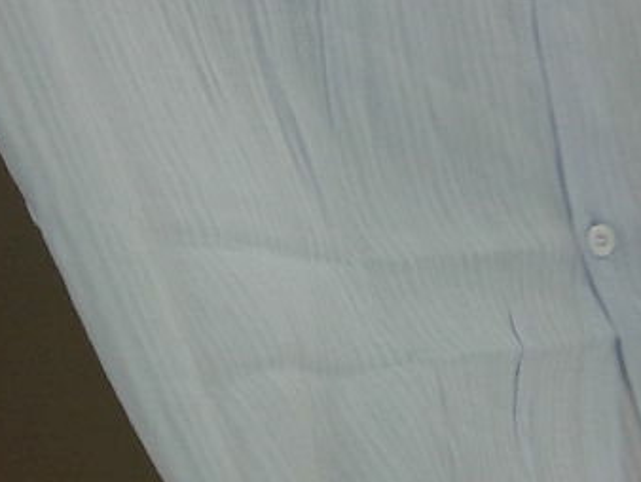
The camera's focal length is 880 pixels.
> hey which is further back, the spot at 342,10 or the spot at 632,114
spot at 632,114
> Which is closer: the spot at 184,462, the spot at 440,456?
spot at 184,462
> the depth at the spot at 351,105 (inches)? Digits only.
11.2
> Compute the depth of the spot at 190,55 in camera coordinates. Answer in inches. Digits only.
10.3
